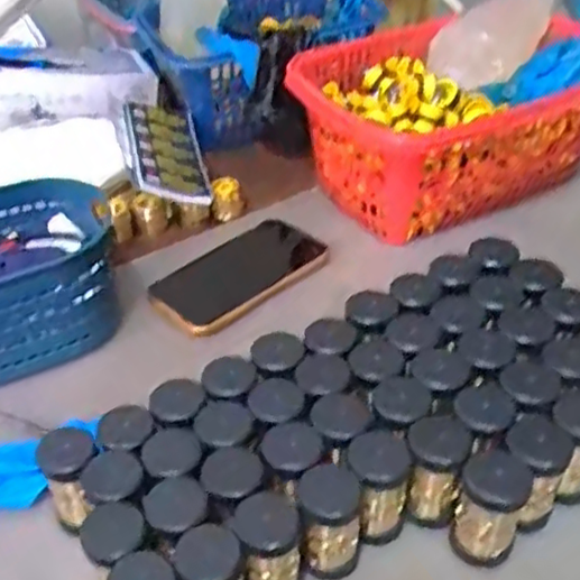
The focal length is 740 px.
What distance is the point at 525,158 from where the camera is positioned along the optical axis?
64.2 centimetres

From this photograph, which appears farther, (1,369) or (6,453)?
(1,369)

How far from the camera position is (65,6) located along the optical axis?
2.863 ft

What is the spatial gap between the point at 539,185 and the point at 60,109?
449 millimetres

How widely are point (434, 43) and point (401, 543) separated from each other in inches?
18.48

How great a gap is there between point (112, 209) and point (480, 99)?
325 mm

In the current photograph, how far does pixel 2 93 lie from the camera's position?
71.5 centimetres

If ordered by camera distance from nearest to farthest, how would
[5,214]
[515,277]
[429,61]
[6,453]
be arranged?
[6,453], [515,277], [5,214], [429,61]

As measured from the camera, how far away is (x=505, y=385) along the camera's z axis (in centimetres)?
44.3

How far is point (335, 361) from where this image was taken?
0.461 meters

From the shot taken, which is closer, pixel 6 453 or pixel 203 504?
pixel 203 504

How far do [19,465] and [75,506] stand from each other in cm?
5.4

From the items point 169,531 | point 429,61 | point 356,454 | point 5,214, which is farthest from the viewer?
point 429,61

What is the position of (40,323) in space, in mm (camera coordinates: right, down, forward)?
(-180, 24, 521)

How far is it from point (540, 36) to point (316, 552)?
1.731ft

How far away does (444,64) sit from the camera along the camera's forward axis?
67.9 cm

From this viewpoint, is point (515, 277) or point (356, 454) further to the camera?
point (515, 277)

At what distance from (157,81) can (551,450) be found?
549 mm

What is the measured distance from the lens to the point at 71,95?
75.2 cm

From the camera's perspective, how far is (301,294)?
616mm

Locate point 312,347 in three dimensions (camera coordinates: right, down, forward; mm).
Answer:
(14, 37, 468)

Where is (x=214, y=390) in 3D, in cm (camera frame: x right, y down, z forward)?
(-4.6, 6.1, 44.1)

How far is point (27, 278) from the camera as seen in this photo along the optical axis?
49.6 centimetres
